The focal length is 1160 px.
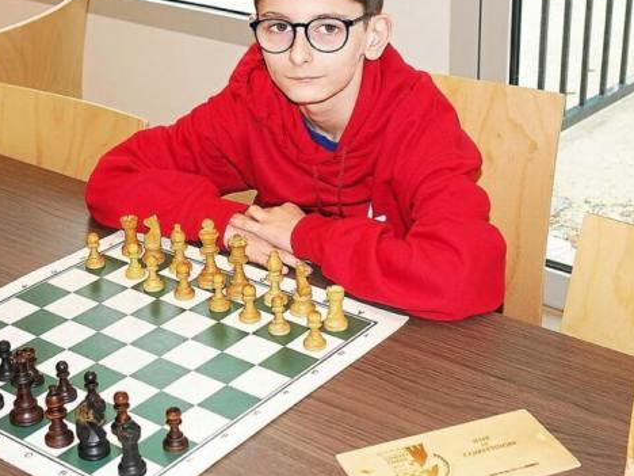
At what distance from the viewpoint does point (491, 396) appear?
1.41 meters

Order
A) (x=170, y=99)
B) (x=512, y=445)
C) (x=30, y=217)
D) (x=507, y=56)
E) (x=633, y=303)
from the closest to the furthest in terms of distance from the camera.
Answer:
(x=512, y=445)
(x=633, y=303)
(x=30, y=217)
(x=507, y=56)
(x=170, y=99)

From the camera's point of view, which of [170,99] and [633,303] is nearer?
[633,303]

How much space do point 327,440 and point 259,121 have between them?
29.2 inches

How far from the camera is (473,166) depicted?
5.69 feet

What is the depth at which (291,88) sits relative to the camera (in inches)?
68.0

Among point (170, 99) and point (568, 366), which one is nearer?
point (568, 366)

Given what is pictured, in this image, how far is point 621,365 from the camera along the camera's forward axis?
4.77 ft

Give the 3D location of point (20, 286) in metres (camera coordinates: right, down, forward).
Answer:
(-0.44, 0.07, 1.70)

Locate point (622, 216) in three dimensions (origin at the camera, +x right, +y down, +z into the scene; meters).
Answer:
(0.79, -0.06, 3.02)

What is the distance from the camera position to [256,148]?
1952 mm

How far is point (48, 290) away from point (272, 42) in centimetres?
49

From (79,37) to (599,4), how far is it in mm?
1287

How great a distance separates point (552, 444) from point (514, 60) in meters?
1.87

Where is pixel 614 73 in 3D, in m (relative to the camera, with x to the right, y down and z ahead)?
(0.75, -0.42, 2.97)

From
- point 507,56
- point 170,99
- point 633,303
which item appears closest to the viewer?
point 633,303

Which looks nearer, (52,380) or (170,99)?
(52,380)

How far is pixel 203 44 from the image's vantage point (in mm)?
3580

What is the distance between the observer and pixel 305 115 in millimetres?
1883

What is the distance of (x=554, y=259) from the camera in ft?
10.2

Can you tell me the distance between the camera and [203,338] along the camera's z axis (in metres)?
1.55

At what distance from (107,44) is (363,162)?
223 cm

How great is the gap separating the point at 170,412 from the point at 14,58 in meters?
1.41
